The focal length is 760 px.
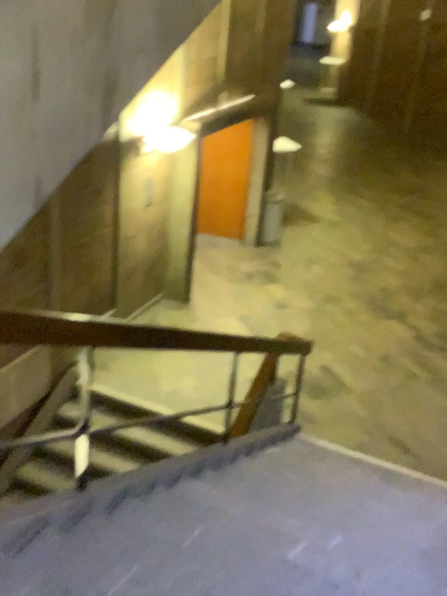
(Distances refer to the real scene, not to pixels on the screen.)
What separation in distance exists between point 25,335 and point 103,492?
4.17 feet

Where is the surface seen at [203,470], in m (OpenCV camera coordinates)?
(-0.12, 1.01, 4.47)

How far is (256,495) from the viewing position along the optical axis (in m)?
4.27

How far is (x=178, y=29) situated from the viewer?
349 centimetres

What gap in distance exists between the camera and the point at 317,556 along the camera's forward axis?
3530 millimetres

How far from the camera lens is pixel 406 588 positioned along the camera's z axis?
3.41m

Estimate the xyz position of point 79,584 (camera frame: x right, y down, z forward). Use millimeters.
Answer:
(-486, 965, 2581)

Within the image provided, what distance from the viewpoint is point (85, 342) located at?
272 centimetres

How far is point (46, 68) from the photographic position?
2.65 m

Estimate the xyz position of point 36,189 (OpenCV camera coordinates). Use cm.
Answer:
(-69, -40, 279)

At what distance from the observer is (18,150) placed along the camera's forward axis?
261 cm

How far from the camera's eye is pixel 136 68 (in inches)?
127

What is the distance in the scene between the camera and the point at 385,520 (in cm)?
448
